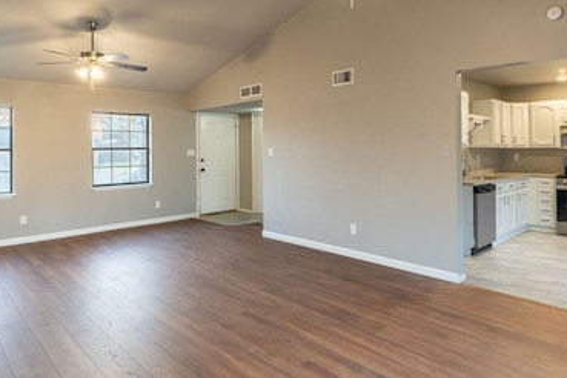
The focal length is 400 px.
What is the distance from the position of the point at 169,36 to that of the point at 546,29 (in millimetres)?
4212

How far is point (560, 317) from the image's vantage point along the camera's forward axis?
3231 mm

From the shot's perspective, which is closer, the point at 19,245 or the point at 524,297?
the point at 524,297

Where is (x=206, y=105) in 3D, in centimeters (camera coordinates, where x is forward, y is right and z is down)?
(715, -136, -154)

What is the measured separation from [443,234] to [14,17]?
4.99 metres

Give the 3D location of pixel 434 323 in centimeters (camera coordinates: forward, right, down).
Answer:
(319, 117, 101)

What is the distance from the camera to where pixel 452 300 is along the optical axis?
11.9 feet

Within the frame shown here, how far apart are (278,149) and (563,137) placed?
452 cm

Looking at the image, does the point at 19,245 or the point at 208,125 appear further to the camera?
the point at 208,125

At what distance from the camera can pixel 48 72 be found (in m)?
5.80

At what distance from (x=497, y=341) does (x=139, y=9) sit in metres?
4.53

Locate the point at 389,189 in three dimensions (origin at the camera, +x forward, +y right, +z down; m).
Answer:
(4.51, 1.20, -0.02)

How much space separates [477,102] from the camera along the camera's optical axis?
5.99 metres

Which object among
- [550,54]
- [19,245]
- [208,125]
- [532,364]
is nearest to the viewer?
[532,364]

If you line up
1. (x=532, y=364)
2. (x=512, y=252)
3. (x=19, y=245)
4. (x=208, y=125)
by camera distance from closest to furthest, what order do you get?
(x=532, y=364) → (x=512, y=252) → (x=19, y=245) → (x=208, y=125)

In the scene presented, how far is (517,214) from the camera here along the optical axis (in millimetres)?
5953

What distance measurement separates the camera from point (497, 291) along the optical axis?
3.82 meters

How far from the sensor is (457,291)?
384 centimetres

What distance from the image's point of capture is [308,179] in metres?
5.46

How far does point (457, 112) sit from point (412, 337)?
2.15 metres

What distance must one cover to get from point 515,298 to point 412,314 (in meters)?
1.05

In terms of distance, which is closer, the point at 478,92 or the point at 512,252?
the point at 512,252

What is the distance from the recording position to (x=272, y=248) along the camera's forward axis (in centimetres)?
557
